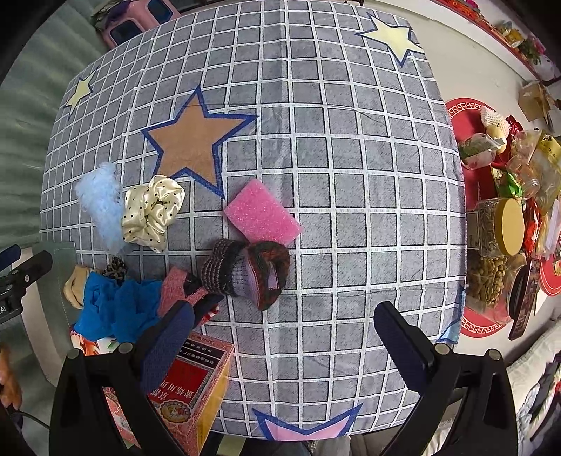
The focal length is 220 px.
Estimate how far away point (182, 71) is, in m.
0.22
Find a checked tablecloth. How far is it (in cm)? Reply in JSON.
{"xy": [350, 175], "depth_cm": 22.1}
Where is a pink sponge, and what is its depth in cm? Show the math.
Position in the image: (263, 216)
Edges: (238, 193), (289, 245)
Size in pixels = sqrt((289 - 238)^2 + (245 - 193)^2) = 73 px
Actual size ≈ 7.2 cm
Depth = focal length * actual size / size in pixels = 220 * 7.2 / 73 = 21.7 cm
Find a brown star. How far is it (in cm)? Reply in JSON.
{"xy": [191, 140], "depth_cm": 22.5}
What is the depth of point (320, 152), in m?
0.22
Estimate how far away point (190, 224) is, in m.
0.23
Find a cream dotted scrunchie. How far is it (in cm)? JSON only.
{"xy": [152, 212], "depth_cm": 19.6}
